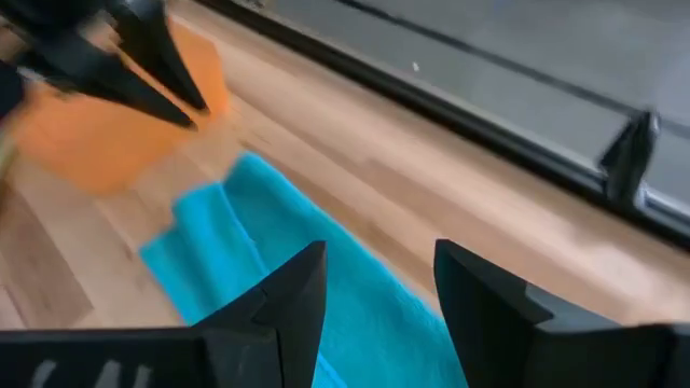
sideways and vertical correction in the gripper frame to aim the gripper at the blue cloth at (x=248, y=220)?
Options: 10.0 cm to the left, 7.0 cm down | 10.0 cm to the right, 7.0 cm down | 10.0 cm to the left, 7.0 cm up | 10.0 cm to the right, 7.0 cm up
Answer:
10.0 cm to the left, 7.0 cm down
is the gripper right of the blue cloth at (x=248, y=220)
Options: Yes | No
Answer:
Yes
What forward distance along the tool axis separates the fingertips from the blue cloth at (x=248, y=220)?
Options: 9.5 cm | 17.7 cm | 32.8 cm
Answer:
17.7 cm
